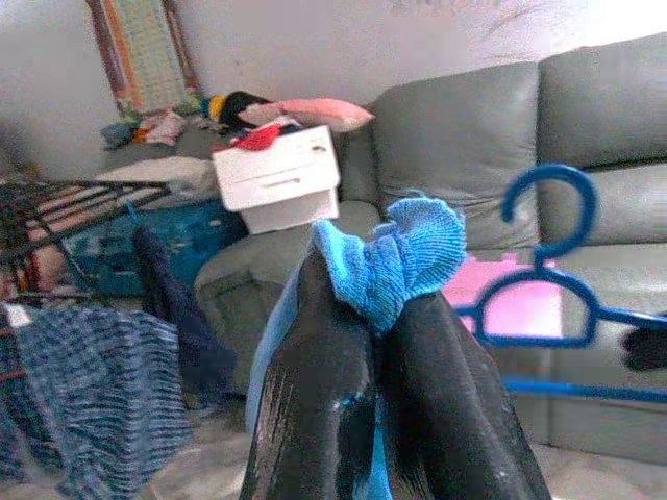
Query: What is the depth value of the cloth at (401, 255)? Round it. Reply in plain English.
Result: About 3 inches from the camera.
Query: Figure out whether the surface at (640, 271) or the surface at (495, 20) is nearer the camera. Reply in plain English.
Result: Closer: the surface at (640, 271)
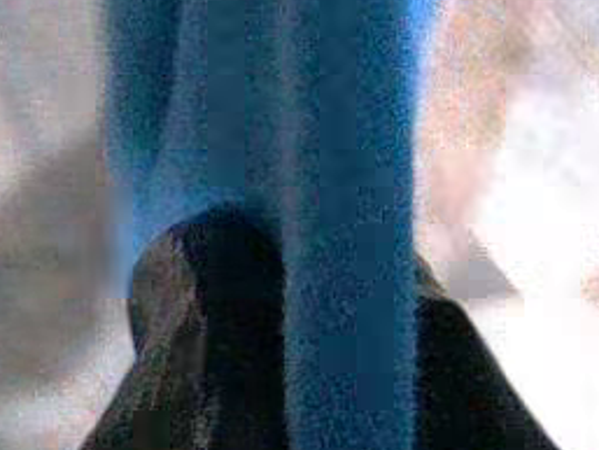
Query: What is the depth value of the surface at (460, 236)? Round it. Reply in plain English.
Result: About 29 inches from the camera.
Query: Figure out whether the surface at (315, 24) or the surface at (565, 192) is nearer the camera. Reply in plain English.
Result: Closer: the surface at (315, 24)
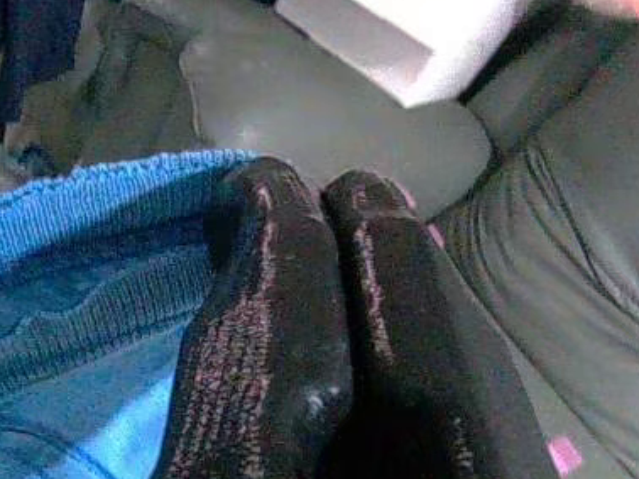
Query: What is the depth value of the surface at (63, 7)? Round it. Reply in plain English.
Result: About 33 inches from the camera.
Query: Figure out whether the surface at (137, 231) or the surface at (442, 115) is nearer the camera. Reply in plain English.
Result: Closer: the surface at (137, 231)
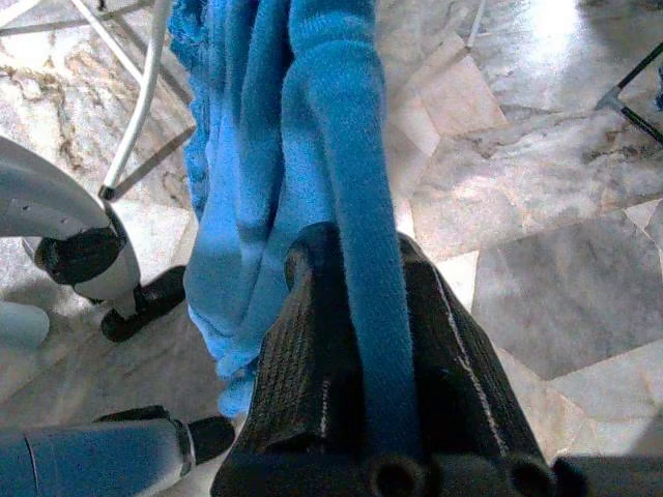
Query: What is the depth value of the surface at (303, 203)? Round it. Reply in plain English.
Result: About 4 inches from the camera.
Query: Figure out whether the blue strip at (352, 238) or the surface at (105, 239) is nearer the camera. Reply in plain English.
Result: Closer: the blue strip at (352, 238)
